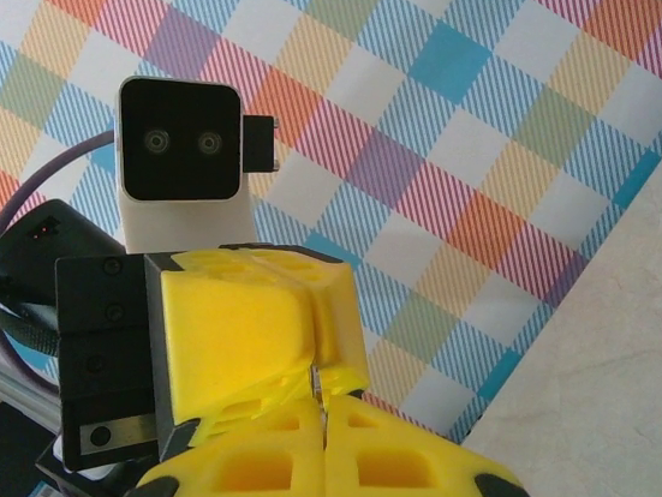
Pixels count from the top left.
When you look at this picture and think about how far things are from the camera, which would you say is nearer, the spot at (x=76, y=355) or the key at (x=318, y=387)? The key at (x=318, y=387).
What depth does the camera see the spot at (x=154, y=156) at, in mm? 164 mm.
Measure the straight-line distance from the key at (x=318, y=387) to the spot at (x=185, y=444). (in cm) 4.0 cm.
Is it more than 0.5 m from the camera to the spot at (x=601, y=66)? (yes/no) Yes.
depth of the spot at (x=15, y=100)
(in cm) 69.7 cm.
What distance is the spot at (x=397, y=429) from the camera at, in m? 0.077 m.
